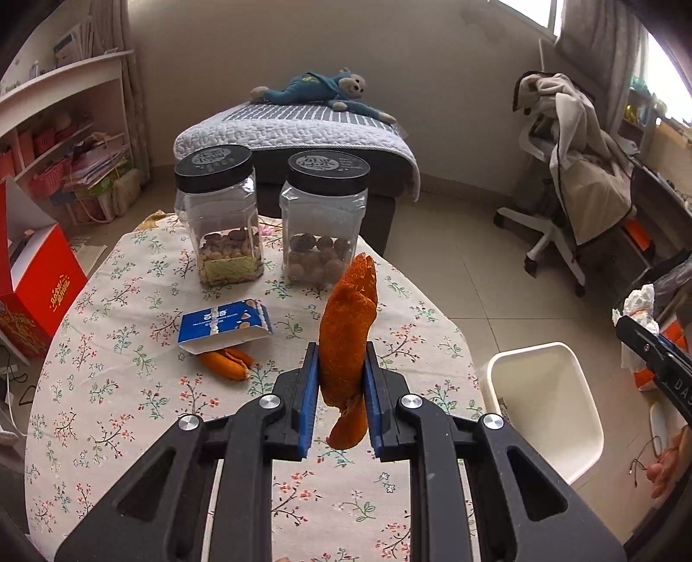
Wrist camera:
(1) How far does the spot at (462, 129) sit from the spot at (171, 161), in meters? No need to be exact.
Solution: around 1.39 m
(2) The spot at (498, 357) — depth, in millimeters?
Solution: around 301 mm
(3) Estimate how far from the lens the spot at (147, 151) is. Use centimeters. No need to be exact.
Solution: around 94 cm
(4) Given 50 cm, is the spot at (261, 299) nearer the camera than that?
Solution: yes
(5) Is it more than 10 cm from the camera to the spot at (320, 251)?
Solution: yes
